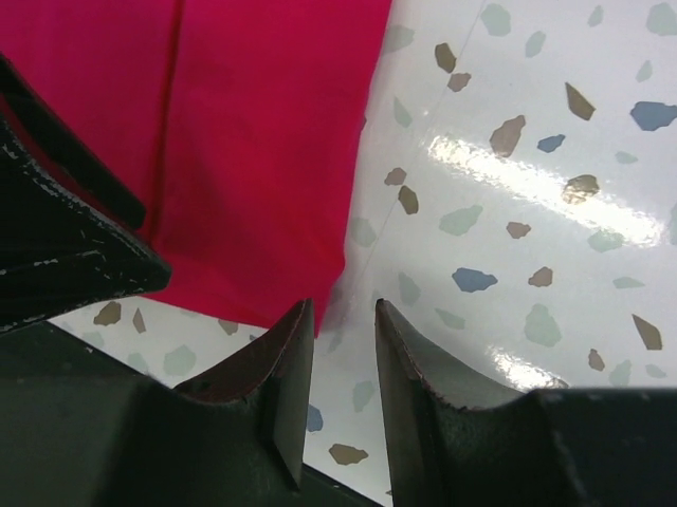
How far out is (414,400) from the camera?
0.07 meters

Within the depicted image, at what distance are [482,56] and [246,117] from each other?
0.11m

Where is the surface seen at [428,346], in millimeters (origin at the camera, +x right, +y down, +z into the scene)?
(19, 21, 99)

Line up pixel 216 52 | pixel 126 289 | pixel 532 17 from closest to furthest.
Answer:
1. pixel 126 289
2. pixel 532 17
3. pixel 216 52

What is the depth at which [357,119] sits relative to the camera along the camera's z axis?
19.2 centimetres

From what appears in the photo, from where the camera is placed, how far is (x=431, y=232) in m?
0.20

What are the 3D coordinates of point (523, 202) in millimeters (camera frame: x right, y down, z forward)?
(79, -26, 187)

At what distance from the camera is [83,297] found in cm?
14.8

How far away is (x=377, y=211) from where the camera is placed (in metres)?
0.20

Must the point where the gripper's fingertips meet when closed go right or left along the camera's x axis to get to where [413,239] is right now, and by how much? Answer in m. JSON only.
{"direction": "right", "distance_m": 0.033}

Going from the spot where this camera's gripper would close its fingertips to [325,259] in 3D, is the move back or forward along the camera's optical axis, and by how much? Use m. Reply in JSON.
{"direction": "forward", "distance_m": 0.045}

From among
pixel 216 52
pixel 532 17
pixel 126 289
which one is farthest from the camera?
pixel 216 52

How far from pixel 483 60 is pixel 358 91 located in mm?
58

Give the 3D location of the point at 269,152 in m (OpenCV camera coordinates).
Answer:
(-0.038, -0.052, 0.201)

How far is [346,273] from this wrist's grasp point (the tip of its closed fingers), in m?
0.06

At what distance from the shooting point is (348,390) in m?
0.21

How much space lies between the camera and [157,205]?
0.695 feet

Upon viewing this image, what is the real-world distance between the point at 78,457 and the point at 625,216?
0.21 metres

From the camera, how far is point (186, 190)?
8.25 inches

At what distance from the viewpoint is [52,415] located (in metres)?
0.03

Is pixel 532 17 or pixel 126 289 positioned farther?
pixel 532 17

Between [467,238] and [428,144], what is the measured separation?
0.05 meters

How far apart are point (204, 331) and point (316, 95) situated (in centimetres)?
13.4

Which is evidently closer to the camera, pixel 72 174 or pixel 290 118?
pixel 72 174

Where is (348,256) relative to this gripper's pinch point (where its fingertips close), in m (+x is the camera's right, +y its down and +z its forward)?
(0.002, -0.020, 0.055)

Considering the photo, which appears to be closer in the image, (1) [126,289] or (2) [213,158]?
(1) [126,289]

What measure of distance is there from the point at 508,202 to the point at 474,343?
6.7 cm
